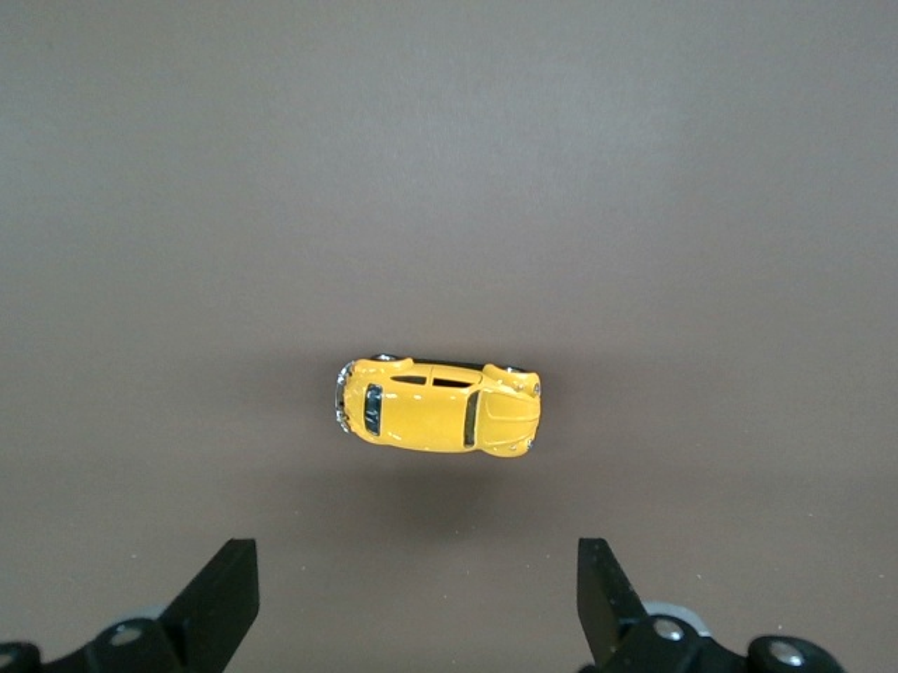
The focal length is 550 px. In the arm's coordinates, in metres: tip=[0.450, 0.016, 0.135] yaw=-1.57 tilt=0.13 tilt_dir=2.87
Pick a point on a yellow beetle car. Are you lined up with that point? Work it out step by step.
Yellow beetle car: pixel (423, 405)
Spot straight below the gripper: (439, 422)
Offset right in the picture ≈ -0.008 m
Offset up in the picture ≈ 0.008 m
Picture right, in the arm's axes = (cos(yaw), sin(yaw)) = (cos(-1.57), sin(-1.57)) = (0.001, -1.000)
Picture up, in the arm's axes = (-sin(yaw), cos(yaw)) = (1.000, 0.001)
Move = offset right × picture right + offset up × picture up = -0.008 × (0.001, -1.000) + 0.008 × (1.000, 0.001) = (0.008, 0.008) m
New position = tip + move = (0.450, 0.016) + (0.008, 0.008) = (0.458, 0.024) m
Length of the move = √(0.008² + 0.008²) = 0.011 m
Lined up (within 0.02 m)? 0.011 < 0.02, so yes
